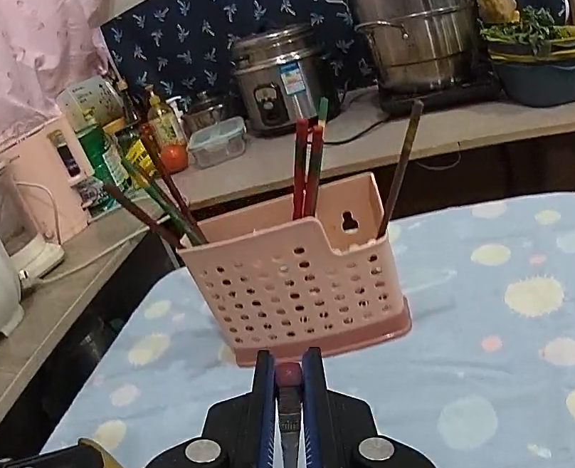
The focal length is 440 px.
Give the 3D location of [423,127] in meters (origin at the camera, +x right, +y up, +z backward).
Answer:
(0.272, 0.216, -0.840)

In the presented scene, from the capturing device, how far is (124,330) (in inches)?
23.43

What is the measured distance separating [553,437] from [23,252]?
834mm

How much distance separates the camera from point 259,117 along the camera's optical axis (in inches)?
42.67

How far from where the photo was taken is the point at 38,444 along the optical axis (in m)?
0.68

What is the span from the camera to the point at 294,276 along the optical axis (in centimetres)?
38.6

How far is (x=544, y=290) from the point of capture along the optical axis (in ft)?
1.25

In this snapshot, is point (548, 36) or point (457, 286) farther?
point (548, 36)

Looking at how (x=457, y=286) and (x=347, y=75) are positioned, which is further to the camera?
(x=347, y=75)

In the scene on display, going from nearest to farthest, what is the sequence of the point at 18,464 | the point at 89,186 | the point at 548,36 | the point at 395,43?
the point at 18,464
the point at 548,36
the point at 395,43
the point at 89,186

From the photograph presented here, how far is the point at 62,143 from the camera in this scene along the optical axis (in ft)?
2.78

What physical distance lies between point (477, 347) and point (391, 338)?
0.280 feet

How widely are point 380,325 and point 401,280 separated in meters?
0.09

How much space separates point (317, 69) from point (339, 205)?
29.17 inches

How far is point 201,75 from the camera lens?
1368 millimetres

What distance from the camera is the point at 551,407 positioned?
0.889ft

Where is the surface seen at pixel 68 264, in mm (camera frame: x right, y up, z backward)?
(-391, -51, -720)
